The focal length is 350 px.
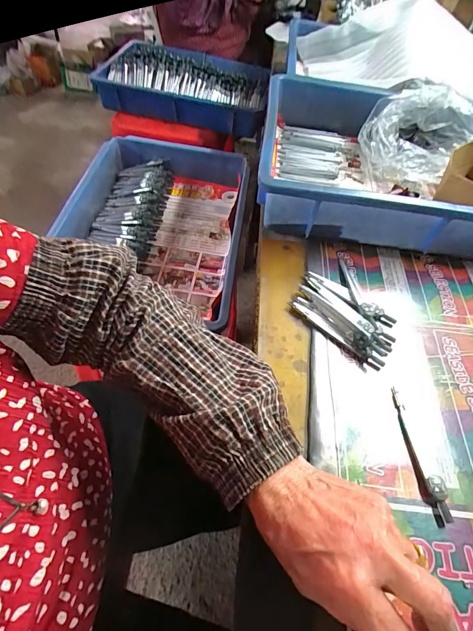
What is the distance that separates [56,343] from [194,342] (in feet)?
0.35

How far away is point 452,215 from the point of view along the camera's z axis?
1.275ft

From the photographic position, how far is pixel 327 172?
52.6 cm

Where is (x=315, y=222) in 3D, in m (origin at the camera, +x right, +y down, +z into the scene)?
(0.096, -0.113, 0.424)

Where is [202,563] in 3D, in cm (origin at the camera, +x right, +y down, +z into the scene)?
(-7.6, 56.0, 79.0)

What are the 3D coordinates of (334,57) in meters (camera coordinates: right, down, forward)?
(0.195, -0.513, 0.696)

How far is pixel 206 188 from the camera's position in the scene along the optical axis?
2.474ft

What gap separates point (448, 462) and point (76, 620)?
339 mm

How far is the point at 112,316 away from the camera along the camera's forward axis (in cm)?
28.6

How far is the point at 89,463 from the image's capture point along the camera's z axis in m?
0.36

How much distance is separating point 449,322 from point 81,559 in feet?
1.42

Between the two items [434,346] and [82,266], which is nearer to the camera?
[82,266]

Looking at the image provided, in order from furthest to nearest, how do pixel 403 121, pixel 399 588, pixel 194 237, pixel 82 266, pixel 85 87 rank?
pixel 85 87 → pixel 194 237 → pixel 403 121 → pixel 82 266 → pixel 399 588

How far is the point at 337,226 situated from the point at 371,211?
43mm

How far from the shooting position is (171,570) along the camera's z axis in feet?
2.52

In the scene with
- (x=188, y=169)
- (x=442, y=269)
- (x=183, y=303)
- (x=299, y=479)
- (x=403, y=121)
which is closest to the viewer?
(x=299, y=479)

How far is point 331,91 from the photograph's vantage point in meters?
0.55

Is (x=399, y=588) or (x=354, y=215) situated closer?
(x=399, y=588)

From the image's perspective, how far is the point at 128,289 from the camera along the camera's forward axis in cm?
28.6

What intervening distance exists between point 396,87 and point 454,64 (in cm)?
34.8

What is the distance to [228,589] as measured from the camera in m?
0.77

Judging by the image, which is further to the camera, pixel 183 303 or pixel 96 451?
pixel 96 451

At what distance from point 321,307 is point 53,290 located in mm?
254
